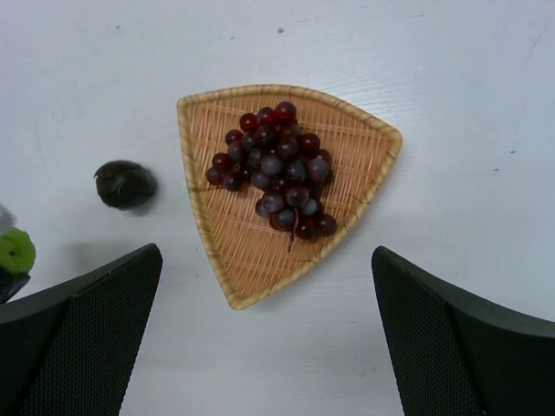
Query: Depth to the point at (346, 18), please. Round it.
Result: 37 centimeters
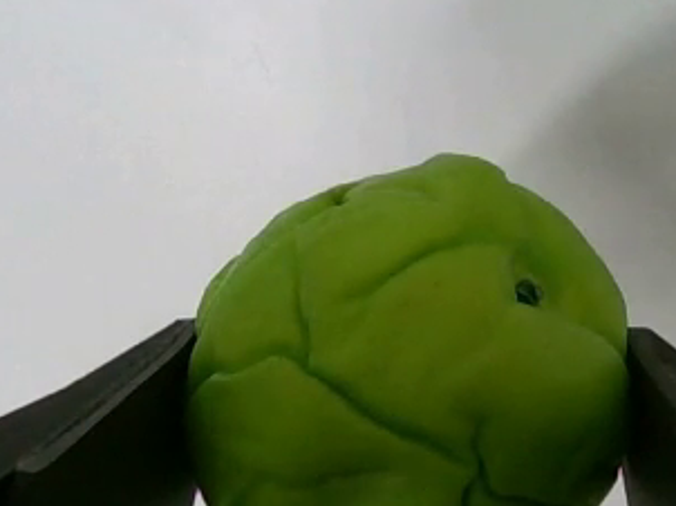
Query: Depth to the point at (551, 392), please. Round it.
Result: 11 centimeters
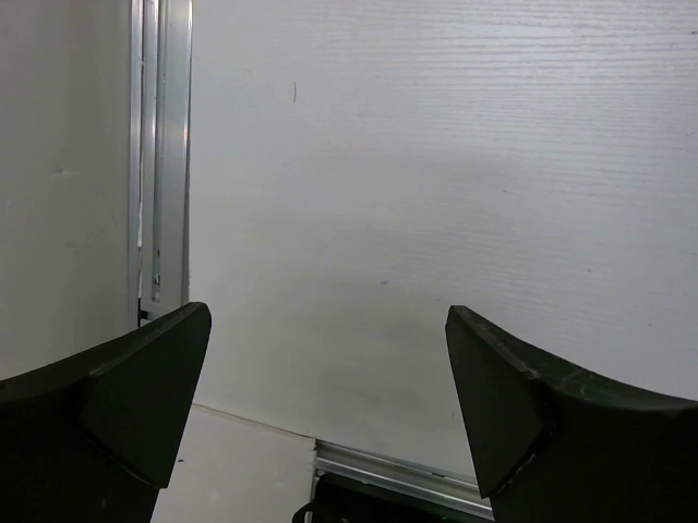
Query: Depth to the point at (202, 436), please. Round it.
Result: 36 centimeters
